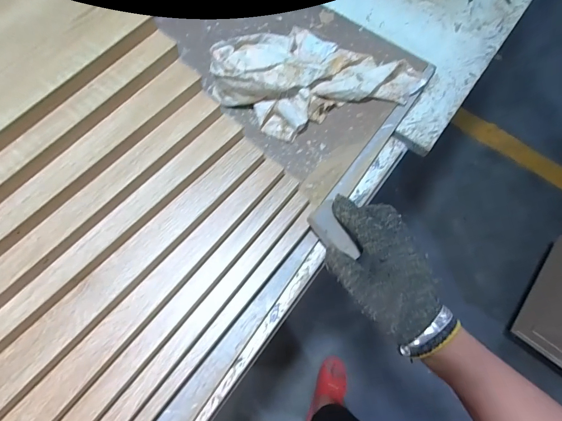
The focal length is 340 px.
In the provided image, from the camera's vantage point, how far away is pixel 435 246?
1288 mm

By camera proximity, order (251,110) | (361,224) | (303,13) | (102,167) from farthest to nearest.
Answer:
(303,13)
(251,110)
(361,224)
(102,167)

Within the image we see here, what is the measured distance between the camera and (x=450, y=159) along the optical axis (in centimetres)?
141.0

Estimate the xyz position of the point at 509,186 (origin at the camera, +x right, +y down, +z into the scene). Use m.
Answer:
(0.916, -0.097, 1.391)

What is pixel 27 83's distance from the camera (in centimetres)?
25.9

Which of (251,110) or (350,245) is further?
(251,110)

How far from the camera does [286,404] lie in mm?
1124

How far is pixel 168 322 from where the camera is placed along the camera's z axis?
30.2 centimetres

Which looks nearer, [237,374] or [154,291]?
[154,291]

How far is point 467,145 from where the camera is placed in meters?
1.416

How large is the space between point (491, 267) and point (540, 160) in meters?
0.539

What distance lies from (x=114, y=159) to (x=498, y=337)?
4.571 feet

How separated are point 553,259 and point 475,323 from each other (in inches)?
13.25

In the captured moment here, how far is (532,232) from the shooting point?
136.3 cm

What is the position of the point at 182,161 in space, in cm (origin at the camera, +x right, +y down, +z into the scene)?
(-9.1, -4.5, 30.6)

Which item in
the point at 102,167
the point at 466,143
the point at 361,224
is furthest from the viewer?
the point at 466,143

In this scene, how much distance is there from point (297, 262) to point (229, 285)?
0.083 metres

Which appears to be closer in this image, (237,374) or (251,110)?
(237,374)

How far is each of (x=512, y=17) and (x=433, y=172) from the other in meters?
0.931

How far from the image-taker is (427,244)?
4.219ft

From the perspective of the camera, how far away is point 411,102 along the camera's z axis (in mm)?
471

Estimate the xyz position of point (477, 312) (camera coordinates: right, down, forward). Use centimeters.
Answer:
(69.5, 36.2, 122.5)

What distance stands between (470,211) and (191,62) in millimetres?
1307
